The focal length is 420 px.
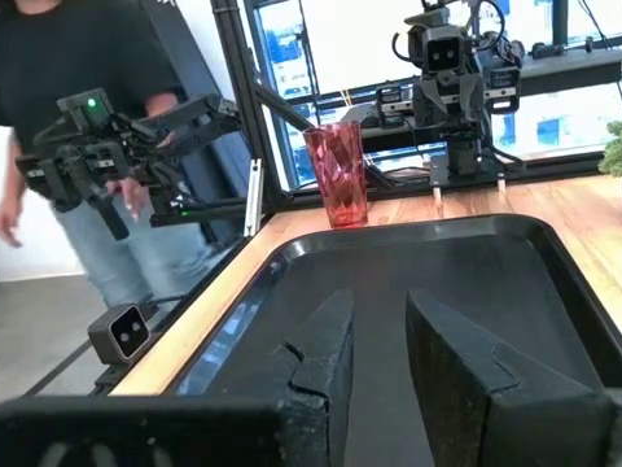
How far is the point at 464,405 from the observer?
2.62 inches

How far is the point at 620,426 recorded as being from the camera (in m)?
0.034

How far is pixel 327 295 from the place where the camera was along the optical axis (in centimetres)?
48.6

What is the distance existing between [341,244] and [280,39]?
302.2cm

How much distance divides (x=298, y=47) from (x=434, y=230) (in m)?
3.000

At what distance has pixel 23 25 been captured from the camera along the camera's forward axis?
3.542 ft

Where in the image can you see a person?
(83,59)

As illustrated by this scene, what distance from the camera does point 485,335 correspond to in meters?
0.076

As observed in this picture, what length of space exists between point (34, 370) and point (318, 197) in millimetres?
1974

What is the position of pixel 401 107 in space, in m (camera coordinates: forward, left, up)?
(0.569, -0.124, 0.174)

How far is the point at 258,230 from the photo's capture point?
0.759 meters

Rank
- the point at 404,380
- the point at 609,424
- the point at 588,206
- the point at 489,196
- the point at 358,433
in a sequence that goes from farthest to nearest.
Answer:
the point at 489,196
the point at 588,206
the point at 404,380
the point at 358,433
the point at 609,424

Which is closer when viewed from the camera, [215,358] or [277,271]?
[215,358]

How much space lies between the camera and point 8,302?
2935 mm

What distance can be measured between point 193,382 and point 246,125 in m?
0.509

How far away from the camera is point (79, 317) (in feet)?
8.192

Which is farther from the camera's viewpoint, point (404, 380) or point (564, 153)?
point (564, 153)

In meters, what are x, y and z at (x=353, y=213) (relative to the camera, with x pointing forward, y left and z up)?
(0.665, -0.068, 0.032)
